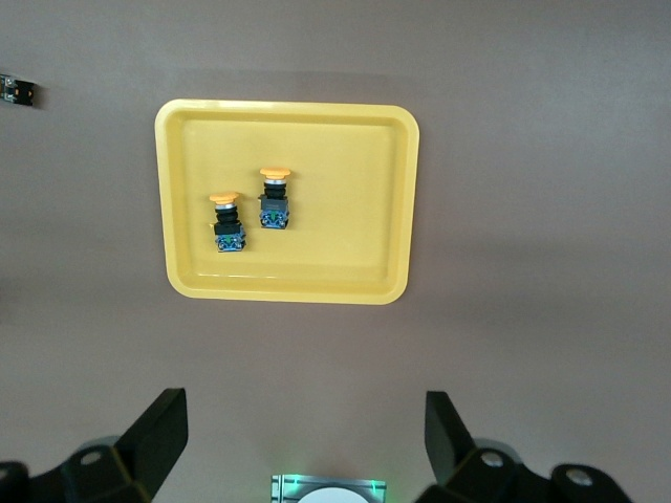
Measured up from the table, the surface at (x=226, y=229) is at 2.9 centimeters.
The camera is 55.7 centimeters above the table.
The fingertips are 41.6 centimeters off the table.
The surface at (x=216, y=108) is 2.0 centimeters above the table.
